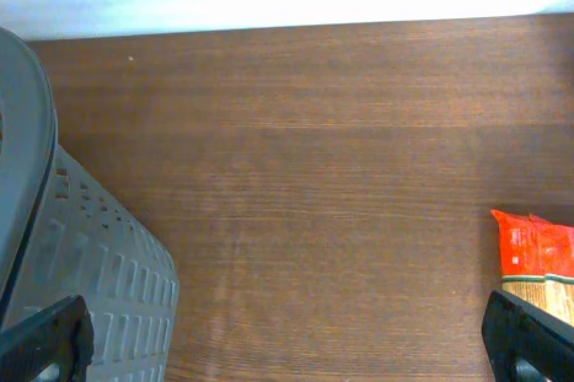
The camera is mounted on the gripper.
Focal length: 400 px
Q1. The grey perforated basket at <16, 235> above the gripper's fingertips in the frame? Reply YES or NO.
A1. YES.

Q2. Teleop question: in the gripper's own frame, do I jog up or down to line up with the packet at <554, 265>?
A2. You'd move down.

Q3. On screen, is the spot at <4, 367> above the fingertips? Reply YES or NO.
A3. NO.

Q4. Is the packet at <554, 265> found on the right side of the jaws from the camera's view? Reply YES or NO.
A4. YES

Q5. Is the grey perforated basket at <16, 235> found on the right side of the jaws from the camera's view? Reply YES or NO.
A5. NO

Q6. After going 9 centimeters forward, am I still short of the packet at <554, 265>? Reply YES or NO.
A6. YES

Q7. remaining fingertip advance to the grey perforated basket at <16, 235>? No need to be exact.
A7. 2 inches in the pointing direction.

